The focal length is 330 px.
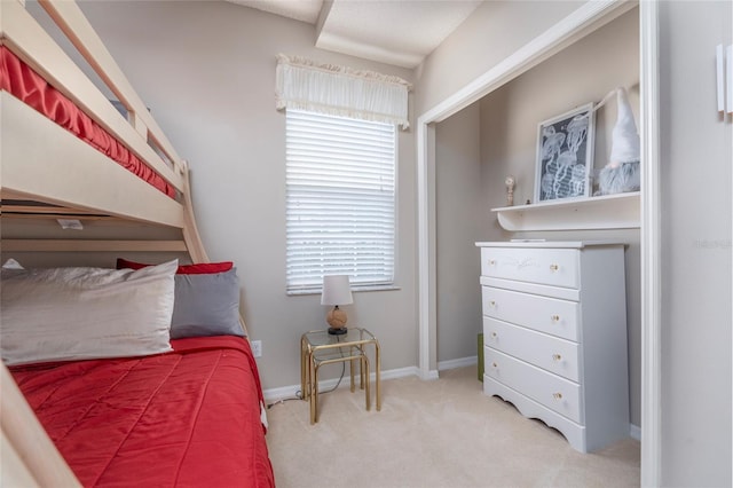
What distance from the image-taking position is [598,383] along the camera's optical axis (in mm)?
1750

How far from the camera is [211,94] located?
2.19 m

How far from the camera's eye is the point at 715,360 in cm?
106

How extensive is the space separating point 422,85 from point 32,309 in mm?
2686

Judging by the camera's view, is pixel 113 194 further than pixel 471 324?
No

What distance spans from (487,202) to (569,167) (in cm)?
78

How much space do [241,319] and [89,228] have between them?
3.31 ft

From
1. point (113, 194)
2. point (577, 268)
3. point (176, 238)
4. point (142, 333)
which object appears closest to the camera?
point (113, 194)

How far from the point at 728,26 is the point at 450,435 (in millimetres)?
1997

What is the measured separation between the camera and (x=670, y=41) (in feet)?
3.76

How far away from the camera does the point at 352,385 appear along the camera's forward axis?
7.75ft

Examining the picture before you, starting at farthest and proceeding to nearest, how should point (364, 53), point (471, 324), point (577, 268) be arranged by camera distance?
point (471, 324), point (364, 53), point (577, 268)

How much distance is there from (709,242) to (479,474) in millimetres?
1291

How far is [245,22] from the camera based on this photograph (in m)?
2.26

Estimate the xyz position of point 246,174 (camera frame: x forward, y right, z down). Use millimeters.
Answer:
(2268, -815, -472)

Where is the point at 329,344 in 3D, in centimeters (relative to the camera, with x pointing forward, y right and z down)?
(208, -23, 63)

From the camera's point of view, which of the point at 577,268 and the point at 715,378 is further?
the point at 577,268

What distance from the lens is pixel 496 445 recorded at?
68.4 inches

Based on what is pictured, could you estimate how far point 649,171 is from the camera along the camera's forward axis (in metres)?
1.18

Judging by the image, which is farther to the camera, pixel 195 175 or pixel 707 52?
pixel 195 175

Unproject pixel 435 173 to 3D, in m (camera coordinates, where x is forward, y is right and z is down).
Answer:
(2.73, 0.57, -0.58)

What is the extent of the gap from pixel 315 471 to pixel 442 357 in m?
1.56

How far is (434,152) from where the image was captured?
269cm
